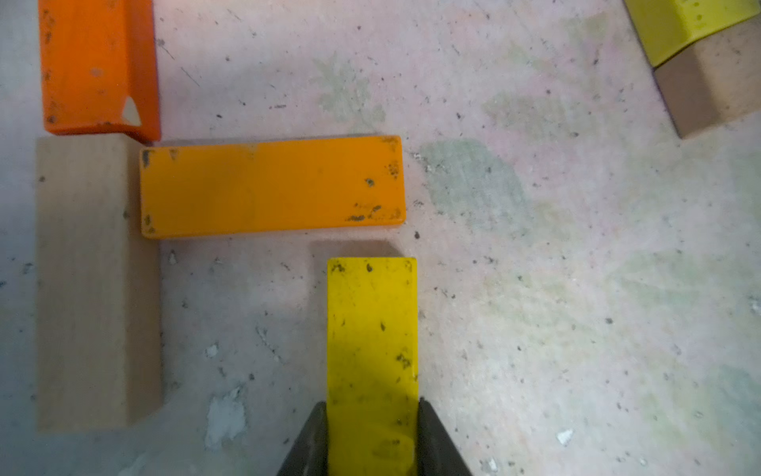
From the end effector's own viewpoint, up or down to point at the tan block at (99,306)? Up.
how far forward along the gripper's pointing direction is the yellow block at (371,285) relative to the finger tips About 0.8cm.
Are the gripper and the yellow block at (371,285) aligned to within 3cm? True or false? False.
Shift needed to aim at the orange block at (96,35), excluding any forward motion? 8.9cm left, 10.8cm up.
How far away along the pointing direction is the tan block at (99,306) from the gripper fingertips? About 0.5cm.
